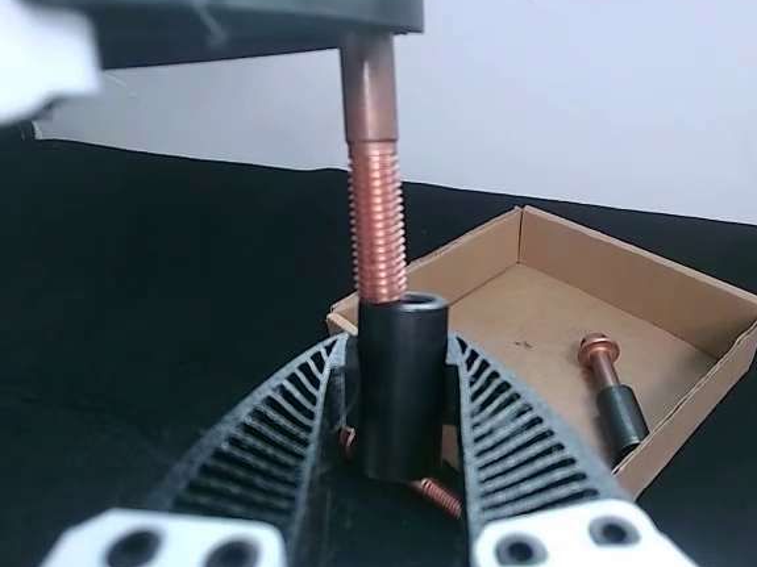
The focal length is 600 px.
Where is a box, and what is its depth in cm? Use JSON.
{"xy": [533, 282], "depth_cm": 39.9}
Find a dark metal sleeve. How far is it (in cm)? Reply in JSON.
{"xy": [402, 338], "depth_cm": 12.1}
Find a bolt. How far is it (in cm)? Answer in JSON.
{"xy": [435, 492], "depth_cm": 26.6}
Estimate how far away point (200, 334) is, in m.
0.40
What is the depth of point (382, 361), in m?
0.12
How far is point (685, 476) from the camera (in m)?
0.27
